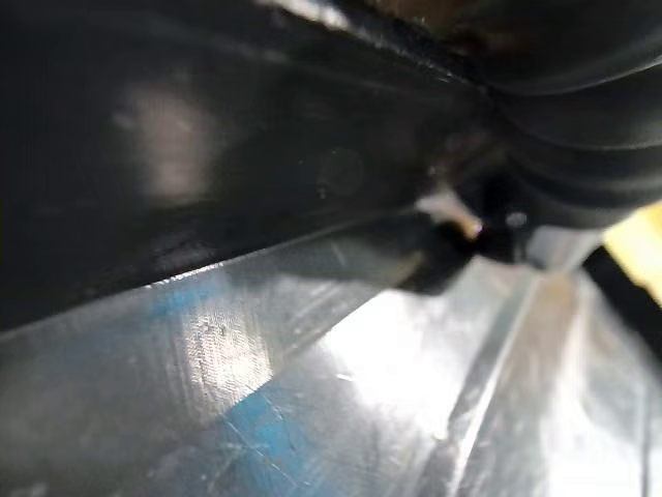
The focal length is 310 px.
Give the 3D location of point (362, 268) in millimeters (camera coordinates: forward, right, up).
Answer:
(120, 8, -4)

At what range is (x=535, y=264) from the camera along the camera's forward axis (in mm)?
124

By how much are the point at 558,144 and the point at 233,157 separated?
0.296 ft

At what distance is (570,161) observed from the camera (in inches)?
3.80

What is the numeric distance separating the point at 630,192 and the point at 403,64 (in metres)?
0.055

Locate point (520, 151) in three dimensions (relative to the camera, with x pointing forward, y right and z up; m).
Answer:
(0.097, 0.055, 0.033)

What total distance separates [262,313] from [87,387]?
1.67 inches

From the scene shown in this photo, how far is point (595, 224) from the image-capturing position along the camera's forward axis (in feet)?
0.335

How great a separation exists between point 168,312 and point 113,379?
0.019 metres

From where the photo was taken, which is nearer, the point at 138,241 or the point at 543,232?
the point at 138,241

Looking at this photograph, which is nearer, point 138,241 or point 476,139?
point 138,241

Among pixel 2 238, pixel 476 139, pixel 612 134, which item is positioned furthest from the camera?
pixel 476 139

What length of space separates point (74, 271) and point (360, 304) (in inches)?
3.03

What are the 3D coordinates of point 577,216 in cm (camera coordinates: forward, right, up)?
(10.6, 7.9, 1.4)

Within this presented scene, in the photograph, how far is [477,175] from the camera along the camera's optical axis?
116 mm

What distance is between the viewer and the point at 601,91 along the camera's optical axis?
0.058 m

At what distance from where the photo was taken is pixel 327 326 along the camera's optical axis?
0.098m

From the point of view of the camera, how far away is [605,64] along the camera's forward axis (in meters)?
0.047

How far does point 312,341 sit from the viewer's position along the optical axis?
0.096 m

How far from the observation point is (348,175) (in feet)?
0.300

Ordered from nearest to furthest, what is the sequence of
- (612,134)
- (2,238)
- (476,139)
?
1. (2,238)
2. (612,134)
3. (476,139)
